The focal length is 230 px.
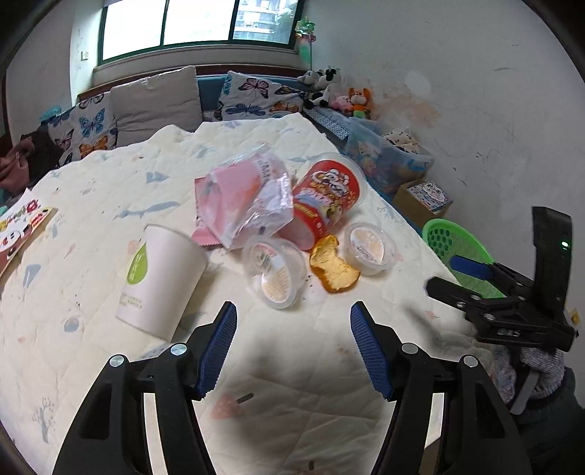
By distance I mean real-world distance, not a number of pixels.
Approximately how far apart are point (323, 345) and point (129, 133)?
61.84 inches

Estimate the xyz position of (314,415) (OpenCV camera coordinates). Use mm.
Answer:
(19, 138, 149)

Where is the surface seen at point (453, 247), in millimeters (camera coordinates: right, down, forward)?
(427, -4, 484)

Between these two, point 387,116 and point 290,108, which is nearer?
point 387,116

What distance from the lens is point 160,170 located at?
0.337 metres

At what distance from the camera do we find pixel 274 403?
0.152m

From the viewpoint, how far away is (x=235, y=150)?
0.414 meters

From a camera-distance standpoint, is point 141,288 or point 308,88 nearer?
point 141,288

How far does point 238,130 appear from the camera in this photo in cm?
47.0

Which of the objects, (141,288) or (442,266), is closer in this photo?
(141,288)

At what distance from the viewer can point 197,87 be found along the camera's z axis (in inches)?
43.39

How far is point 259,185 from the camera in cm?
22.5

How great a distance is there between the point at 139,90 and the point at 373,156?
145.9 centimetres

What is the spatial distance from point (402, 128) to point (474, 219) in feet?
2.159

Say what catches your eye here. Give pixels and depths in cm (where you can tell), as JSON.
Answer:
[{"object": "cream quilt", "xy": [110, 204], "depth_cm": 26.5}, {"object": "red snack tub", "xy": [326, 196], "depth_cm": 24.3}, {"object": "white paper cup", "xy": [161, 280], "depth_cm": 14.7}, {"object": "sticker sheet", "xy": [21, 225]}]

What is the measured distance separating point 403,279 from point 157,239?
0.910ft

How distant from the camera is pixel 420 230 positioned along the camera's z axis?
869 millimetres

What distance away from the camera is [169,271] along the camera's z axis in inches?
6.03
